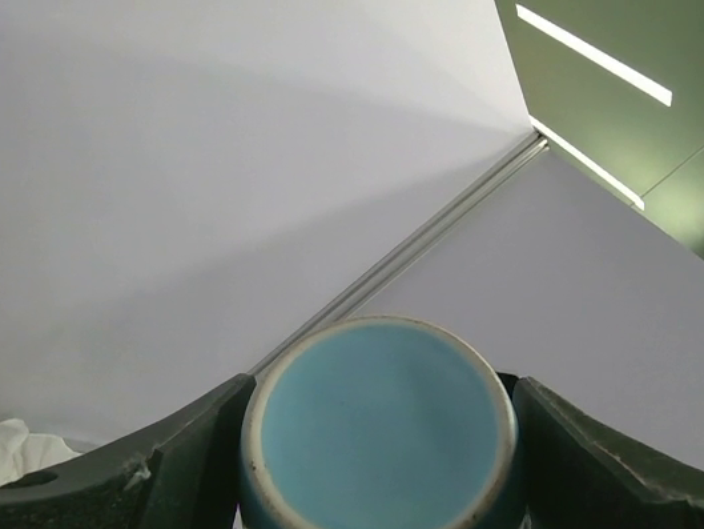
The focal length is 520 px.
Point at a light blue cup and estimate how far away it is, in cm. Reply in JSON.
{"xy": [385, 509], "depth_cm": 10.0}
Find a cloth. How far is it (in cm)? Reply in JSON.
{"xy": [0, 452], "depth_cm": 66.1}
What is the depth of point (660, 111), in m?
2.063
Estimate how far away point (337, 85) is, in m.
0.662
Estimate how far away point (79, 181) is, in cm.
58.2
